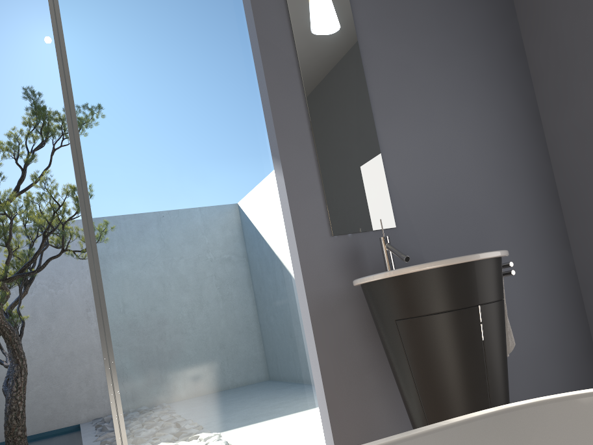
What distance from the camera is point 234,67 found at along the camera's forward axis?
9.41 ft

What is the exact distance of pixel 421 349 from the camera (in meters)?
2.15

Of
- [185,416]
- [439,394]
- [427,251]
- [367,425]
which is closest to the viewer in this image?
[439,394]

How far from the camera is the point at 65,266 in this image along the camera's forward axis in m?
7.87

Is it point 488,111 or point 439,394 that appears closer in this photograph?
point 439,394

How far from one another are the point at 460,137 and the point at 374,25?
75cm

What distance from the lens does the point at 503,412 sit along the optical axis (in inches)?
39.6

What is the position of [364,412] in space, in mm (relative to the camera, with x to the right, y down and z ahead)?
(311, 877, 2594)

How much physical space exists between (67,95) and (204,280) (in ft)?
3.27

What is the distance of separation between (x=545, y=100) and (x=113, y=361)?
2.72m

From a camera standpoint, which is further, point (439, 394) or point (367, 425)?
point (367, 425)

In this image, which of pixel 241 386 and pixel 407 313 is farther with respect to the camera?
pixel 241 386

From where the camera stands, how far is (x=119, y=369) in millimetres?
2368

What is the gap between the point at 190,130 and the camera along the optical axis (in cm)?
271

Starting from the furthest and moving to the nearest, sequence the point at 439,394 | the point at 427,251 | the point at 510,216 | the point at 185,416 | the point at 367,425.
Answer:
1. the point at 510,216
2. the point at 427,251
3. the point at 367,425
4. the point at 185,416
5. the point at 439,394

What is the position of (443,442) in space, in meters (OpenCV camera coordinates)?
(0.25, 0.38, 0.96)

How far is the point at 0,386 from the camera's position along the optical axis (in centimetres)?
727

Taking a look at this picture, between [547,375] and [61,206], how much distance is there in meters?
3.56

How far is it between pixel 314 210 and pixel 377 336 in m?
0.67

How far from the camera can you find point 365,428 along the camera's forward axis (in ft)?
8.47

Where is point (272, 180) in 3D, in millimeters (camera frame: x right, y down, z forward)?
(-117, -204, 2810)

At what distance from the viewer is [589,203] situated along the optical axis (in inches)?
123

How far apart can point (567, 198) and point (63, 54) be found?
2.71 meters
